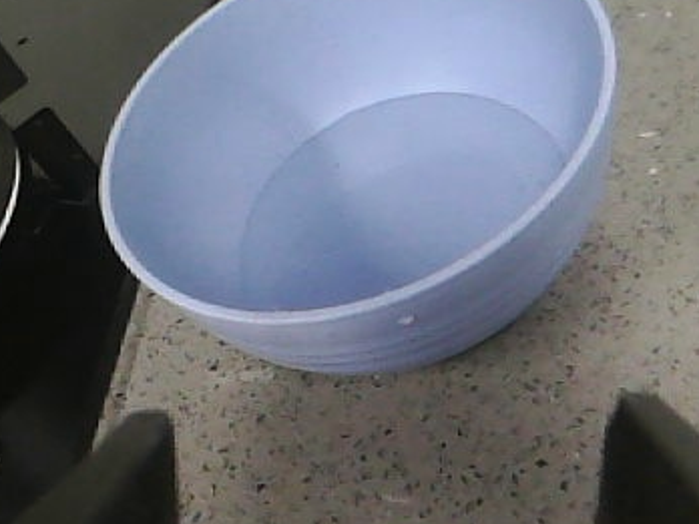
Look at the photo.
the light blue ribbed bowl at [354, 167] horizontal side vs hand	left
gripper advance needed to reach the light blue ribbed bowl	22.5 centimetres
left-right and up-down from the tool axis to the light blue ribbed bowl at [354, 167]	1.1 centimetres left, 3.6 centimetres down
